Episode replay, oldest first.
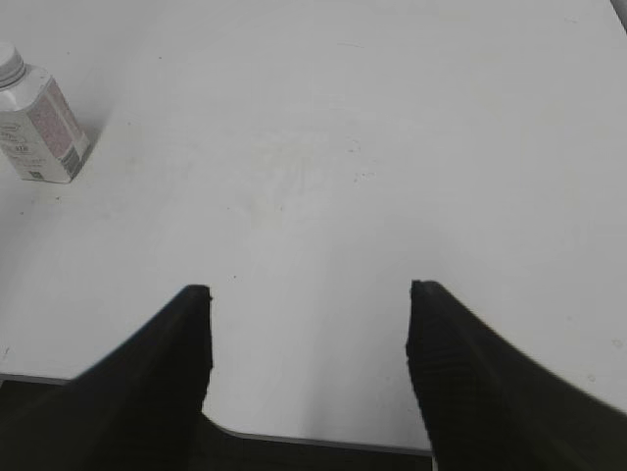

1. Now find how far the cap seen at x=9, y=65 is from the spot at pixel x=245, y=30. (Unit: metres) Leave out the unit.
0.287
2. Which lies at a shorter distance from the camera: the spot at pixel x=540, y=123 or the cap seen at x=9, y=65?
cap seen at x=9, y=65
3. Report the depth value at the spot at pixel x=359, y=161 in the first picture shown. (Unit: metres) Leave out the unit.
0.449
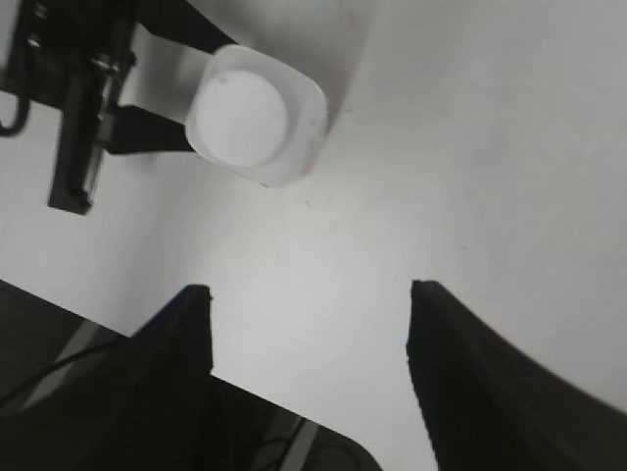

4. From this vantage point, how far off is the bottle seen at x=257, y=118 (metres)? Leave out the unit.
0.195
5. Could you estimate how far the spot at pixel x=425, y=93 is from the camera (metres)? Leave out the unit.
0.305
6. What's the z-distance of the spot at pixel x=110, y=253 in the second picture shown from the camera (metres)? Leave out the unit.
0.346
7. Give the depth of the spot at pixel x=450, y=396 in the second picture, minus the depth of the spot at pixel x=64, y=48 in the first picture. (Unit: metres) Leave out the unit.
-0.480
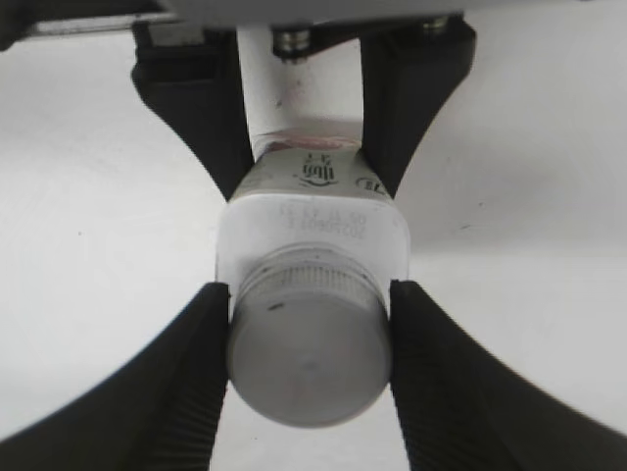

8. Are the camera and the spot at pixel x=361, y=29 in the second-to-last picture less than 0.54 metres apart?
Yes
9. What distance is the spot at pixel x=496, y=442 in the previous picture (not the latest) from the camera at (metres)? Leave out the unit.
0.072
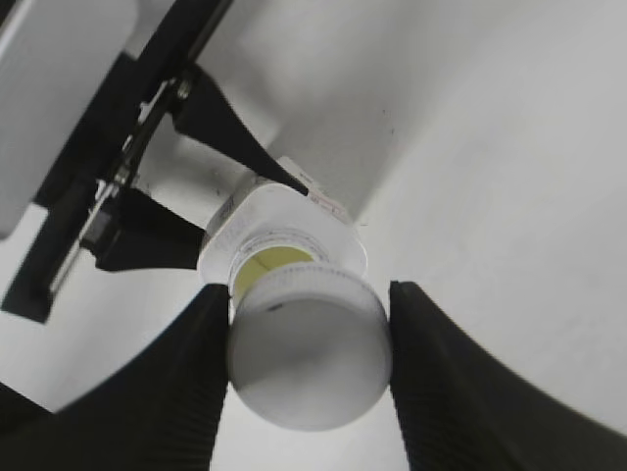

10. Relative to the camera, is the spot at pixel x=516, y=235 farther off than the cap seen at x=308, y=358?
Yes
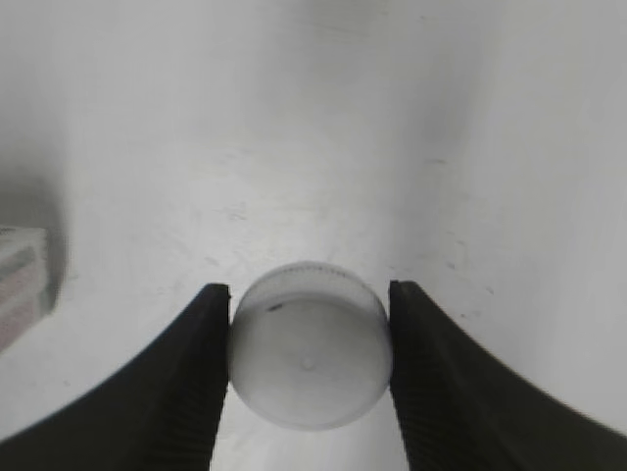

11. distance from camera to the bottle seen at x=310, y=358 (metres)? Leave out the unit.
0.104
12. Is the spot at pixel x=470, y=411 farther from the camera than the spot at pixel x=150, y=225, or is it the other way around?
spot at pixel x=150, y=225
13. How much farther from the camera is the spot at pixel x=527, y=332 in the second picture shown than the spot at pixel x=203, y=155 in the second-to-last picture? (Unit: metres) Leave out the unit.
0.049
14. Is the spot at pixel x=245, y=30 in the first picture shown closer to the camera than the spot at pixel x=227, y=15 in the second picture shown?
No
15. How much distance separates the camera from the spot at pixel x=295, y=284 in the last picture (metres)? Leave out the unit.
0.107
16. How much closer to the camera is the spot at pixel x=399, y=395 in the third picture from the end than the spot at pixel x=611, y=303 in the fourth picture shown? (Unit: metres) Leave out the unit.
0.182
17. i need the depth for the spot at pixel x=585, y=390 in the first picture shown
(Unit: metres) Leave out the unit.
0.316
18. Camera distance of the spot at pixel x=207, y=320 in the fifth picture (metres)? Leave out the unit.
0.097
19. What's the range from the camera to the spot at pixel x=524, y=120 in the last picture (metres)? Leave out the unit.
0.256
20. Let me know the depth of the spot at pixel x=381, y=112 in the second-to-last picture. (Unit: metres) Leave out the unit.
0.269
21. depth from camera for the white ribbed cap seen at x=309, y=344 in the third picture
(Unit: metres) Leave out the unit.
0.105
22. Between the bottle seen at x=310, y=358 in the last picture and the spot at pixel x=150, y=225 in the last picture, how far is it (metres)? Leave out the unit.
0.189
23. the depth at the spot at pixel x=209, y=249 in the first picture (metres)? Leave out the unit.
0.393
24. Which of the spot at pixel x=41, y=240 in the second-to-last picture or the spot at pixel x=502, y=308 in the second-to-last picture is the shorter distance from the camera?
spot at pixel x=41, y=240 in the second-to-last picture
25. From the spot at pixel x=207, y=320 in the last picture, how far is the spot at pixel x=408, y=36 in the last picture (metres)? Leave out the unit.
0.199
